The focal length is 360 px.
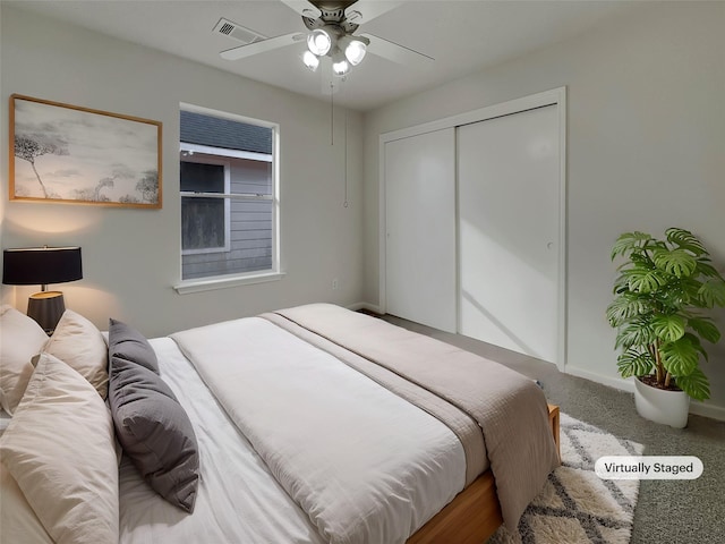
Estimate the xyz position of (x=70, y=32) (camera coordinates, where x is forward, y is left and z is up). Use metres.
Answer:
(2.55, 2.06, 1.69)

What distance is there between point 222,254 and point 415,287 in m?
2.11

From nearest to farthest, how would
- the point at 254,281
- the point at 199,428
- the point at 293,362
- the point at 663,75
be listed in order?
the point at 199,428 → the point at 293,362 → the point at 663,75 → the point at 254,281

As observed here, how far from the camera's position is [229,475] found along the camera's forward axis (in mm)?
1065

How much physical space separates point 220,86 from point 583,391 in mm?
3915

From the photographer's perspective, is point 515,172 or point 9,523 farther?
point 515,172

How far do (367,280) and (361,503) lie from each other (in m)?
3.84

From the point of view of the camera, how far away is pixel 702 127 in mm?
2197

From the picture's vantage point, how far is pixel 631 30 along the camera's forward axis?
7.98ft

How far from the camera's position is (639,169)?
2451 millimetres

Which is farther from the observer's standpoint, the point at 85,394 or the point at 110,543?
the point at 85,394

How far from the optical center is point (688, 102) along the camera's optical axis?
2.24 meters

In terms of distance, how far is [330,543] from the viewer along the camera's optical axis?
868 millimetres

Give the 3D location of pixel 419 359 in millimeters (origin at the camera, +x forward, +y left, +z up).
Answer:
(1716, -272, -417)

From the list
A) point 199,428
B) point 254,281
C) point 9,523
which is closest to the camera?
point 9,523

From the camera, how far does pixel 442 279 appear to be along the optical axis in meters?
3.86

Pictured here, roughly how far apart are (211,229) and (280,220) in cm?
69

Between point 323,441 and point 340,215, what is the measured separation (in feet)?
11.4

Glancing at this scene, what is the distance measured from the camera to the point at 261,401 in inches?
54.1

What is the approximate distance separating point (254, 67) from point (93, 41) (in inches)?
45.8

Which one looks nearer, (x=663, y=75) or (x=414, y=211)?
(x=663, y=75)

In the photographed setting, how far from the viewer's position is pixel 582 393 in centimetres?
254

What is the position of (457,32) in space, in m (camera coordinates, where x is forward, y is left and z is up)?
(2.63, -0.69, 1.75)
